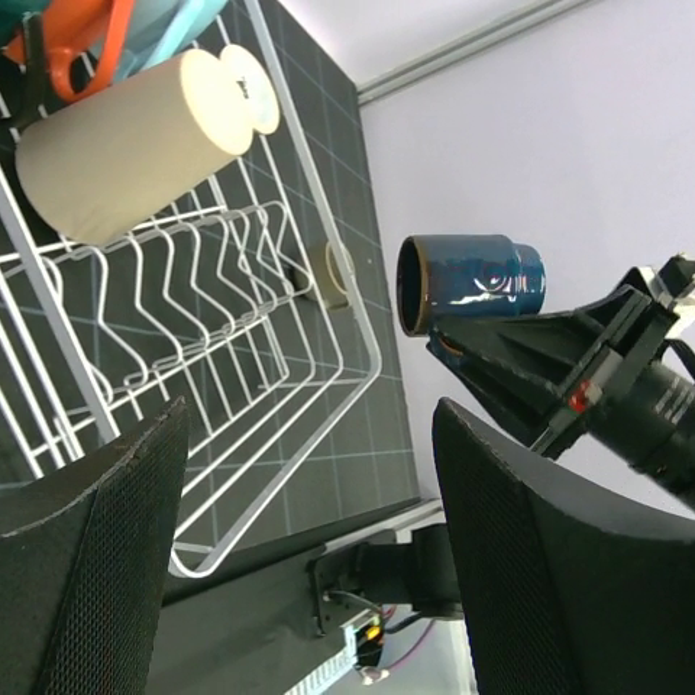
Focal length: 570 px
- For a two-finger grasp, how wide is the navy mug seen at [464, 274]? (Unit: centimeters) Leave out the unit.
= 5.1
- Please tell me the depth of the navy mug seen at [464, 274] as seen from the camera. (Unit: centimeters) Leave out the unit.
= 33.1
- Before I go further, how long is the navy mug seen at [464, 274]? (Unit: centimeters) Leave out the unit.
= 8.8
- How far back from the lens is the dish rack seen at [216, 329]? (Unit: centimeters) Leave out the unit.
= 51.6
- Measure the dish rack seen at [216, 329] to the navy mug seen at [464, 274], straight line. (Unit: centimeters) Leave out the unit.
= 25.9
